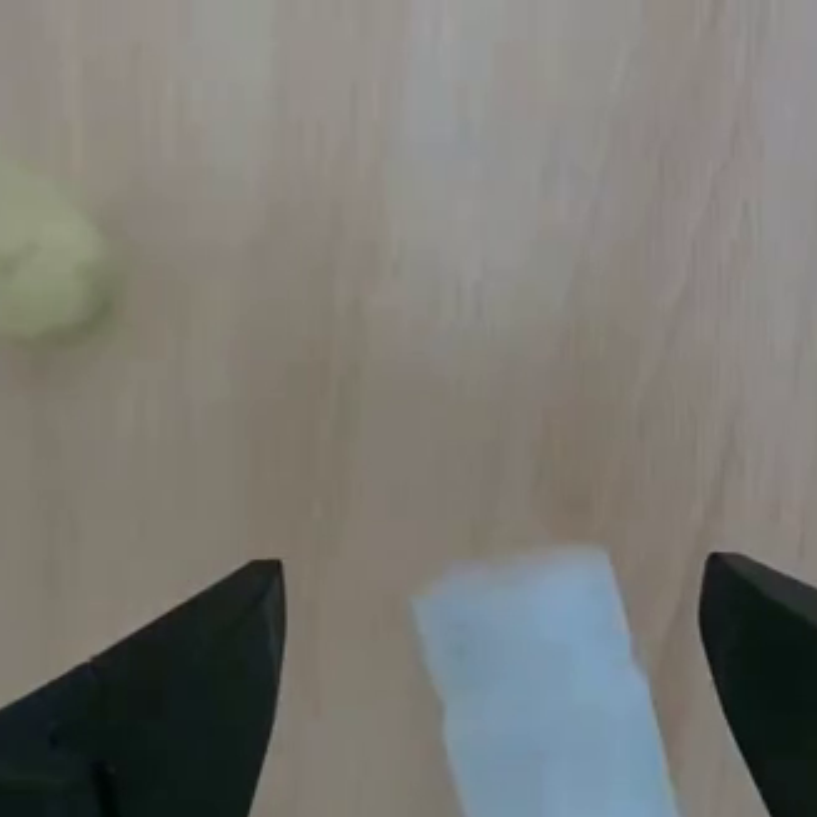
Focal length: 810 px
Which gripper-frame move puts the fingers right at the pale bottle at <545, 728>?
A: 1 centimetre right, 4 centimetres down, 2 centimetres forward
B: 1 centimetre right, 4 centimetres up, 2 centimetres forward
A
